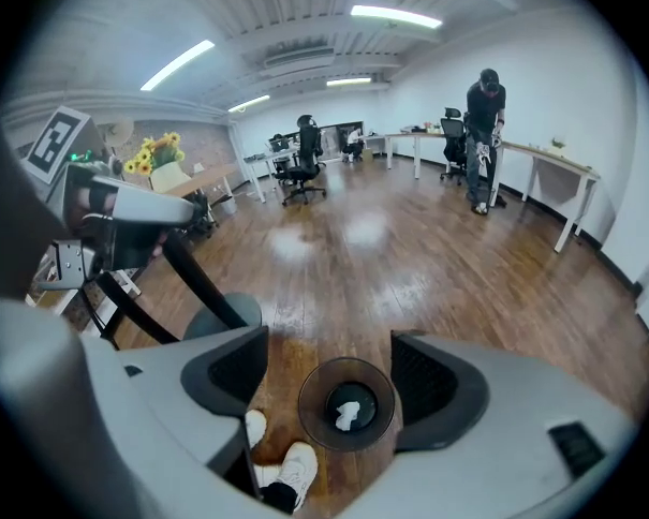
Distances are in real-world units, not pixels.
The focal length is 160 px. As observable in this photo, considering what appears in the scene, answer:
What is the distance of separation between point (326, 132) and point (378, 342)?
647.3 cm

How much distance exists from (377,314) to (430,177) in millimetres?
2845

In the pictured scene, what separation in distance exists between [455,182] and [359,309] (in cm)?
271.8

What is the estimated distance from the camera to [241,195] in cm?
391.8

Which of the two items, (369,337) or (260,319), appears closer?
(369,337)

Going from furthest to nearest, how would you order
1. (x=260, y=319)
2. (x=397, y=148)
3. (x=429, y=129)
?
(x=397, y=148)
(x=429, y=129)
(x=260, y=319)

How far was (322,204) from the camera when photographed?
2.09 m

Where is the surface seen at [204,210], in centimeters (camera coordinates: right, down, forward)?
(-173.2, -69.1, 197.7)

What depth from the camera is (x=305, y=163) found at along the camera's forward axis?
1892mm

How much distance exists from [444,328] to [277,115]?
6720 millimetres

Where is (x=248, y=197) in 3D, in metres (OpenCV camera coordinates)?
(-1.785, -1.433, 3.455)

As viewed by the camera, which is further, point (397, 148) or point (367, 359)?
point (397, 148)

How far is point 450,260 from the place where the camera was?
3.028 ft

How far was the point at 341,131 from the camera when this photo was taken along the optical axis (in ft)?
15.97

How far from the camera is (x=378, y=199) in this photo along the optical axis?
1885mm

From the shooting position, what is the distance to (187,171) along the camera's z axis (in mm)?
2742

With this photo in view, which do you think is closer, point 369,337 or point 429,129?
point 369,337

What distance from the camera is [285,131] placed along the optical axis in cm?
466.6

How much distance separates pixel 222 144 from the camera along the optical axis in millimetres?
4175

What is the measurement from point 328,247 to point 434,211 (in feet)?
3.84

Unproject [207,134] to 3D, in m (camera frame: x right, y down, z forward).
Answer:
(-3.427, -3.607, 3.387)

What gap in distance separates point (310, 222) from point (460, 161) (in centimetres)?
257.0

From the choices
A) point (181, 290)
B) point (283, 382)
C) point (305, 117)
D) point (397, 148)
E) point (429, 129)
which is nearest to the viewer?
point (283, 382)
